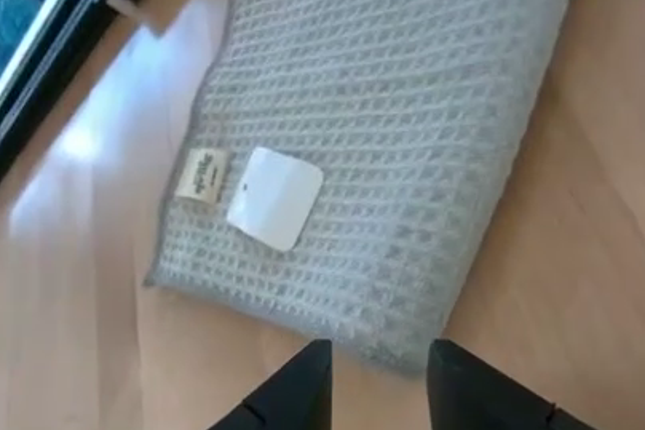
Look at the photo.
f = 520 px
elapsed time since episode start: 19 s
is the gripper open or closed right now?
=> It's open, with a gap between the fingers.
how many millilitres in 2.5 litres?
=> 2500 millilitres
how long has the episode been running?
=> 19 seconds
Still short of the white label at 273,197 after the jaws advance 20 cm straight ahead? Write 1 for yes and 0 for no.
=> 0
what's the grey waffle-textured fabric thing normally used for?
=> Probably drying or wiping things
For this frame, decide whether the end effector is aligned with the white label at 273,197 to within 2.5 cm. Write 1 for yes and 0 for no.
=> 0
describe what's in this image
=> A folded grey waffle-weave cloth with a small fabric tag and a white rounded square on it lies on a light wood surface, with two dark gripper fingers at the bottom edge.
